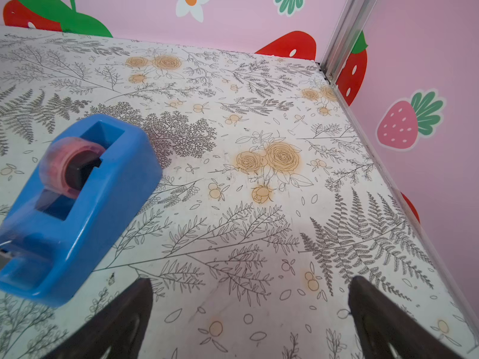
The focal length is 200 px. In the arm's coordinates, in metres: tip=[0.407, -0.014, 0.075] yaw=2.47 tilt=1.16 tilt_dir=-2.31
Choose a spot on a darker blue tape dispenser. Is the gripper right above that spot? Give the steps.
Darker blue tape dispenser: pixel (95, 177)
Spot straight below the gripper: (235, 311)
Gap right in the picture ≈ -0.101 m
Gap up in the picture ≈ 0.060 m
Picture right, in the arm's axes = (cos(yaw), sin(yaw)) = (cos(2.47), sin(2.47)) = (-0.783, 0.622)
Picture up, in the arm's axes = (-sin(yaw), cos(yaw)) = (-0.622, -0.783)
Move = gap right × picture right + gap up × picture up = -0.101 × (-0.783, 0.622) + 0.060 × (-0.622, -0.783) = (0.042, -0.110) m
New position = tip + move = (0.407, -0.014) + (0.042, -0.110) = (0.449, -0.124) m
Distance to move = √(0.042² + (-0.110)²) = 0.118 m
Lined up (within 0.02 m)? 0.118 ≥ 0.02, so no
